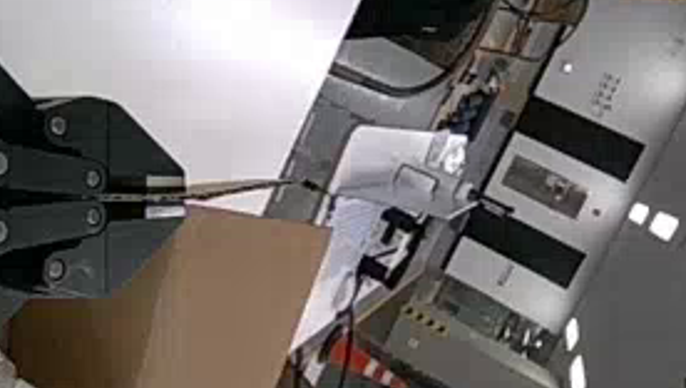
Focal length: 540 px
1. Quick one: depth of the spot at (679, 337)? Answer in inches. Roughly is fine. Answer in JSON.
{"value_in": 174}
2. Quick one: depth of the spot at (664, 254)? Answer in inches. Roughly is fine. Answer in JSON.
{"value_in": 241}
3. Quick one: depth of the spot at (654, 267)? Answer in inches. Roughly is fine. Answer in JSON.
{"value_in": 245}
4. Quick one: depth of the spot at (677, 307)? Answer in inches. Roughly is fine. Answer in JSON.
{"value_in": 192}
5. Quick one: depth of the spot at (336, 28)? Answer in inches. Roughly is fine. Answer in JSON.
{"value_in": 21}
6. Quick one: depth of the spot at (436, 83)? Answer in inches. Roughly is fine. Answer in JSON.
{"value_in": 53}
